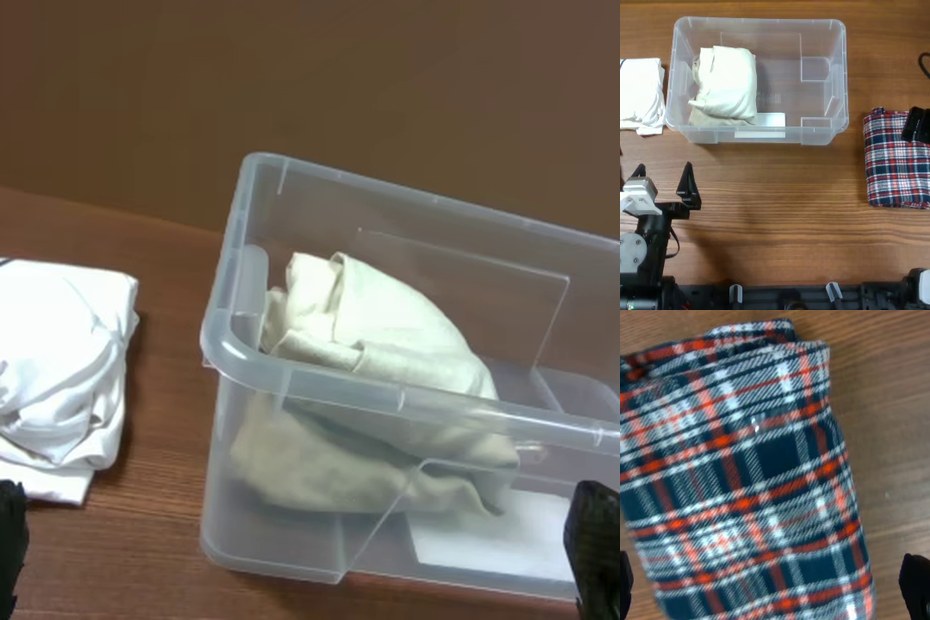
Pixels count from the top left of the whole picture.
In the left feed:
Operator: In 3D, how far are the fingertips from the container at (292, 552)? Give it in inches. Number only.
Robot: 7.4
